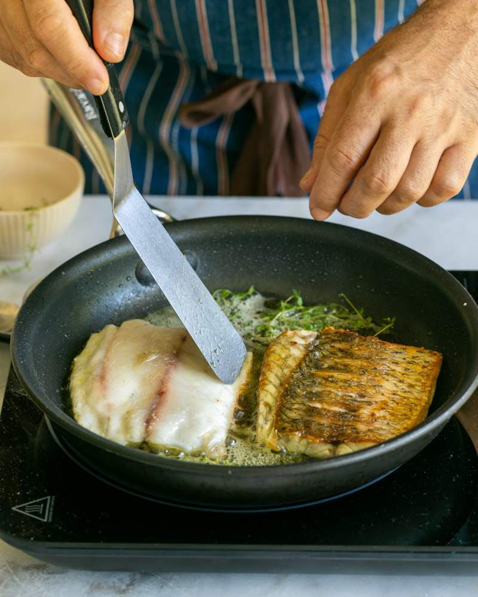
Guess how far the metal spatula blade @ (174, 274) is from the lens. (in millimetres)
Around 683 mm.

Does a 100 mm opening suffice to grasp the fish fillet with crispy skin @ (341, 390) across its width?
Yes.

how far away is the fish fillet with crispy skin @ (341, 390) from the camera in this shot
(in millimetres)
I'd estimate 671 mm.

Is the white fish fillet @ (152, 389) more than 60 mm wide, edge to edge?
Yes.

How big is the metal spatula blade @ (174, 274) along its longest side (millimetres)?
Around 158 mm, longest side.

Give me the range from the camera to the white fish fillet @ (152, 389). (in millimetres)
About 679 mm.

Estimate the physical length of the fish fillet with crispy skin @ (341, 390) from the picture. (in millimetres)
Estimated 105 mm.

